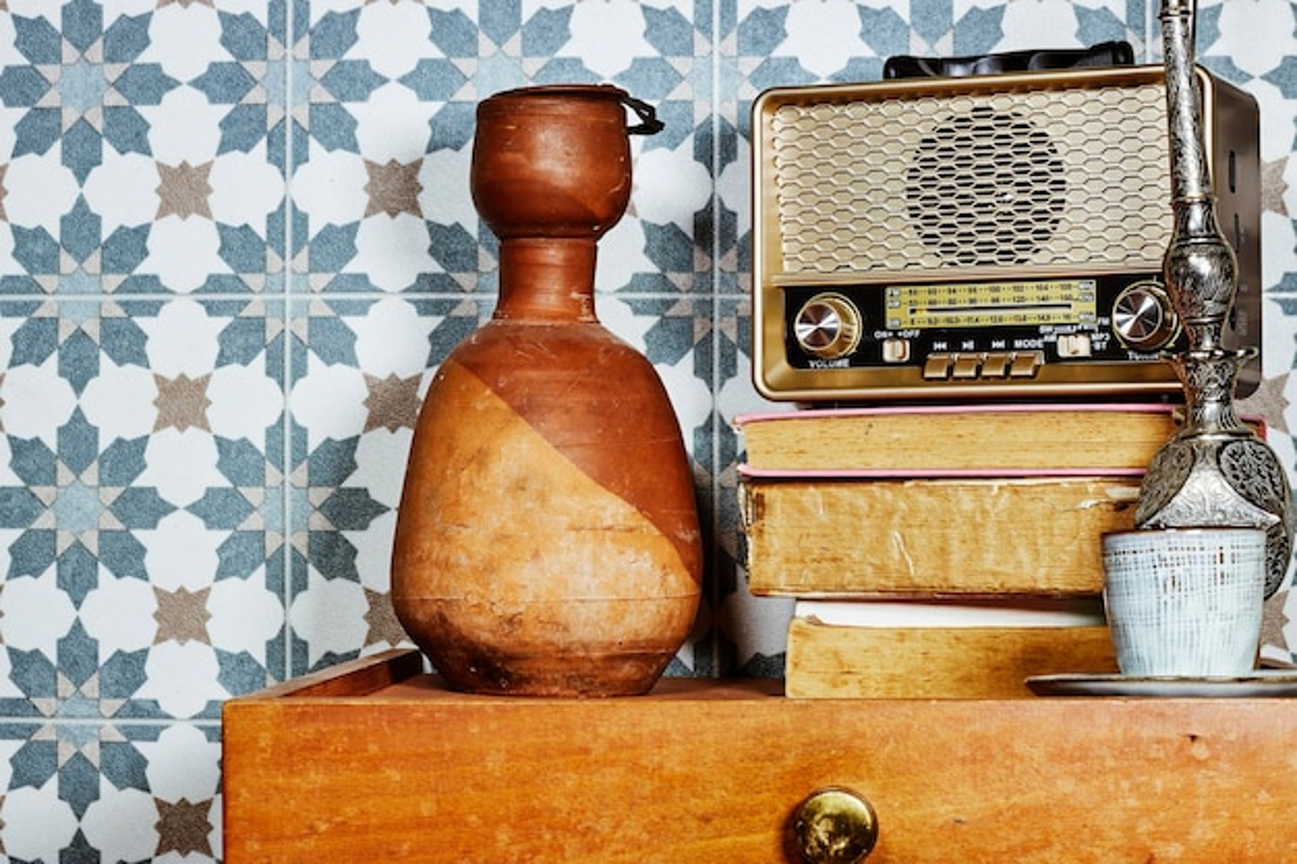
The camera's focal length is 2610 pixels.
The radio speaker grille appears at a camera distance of 47.0 in.
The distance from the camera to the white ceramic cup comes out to 42.6 in.
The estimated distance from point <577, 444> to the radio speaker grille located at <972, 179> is 8.6 in.
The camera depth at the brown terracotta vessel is 45.7 in.
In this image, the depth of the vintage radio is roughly 46.9 in.
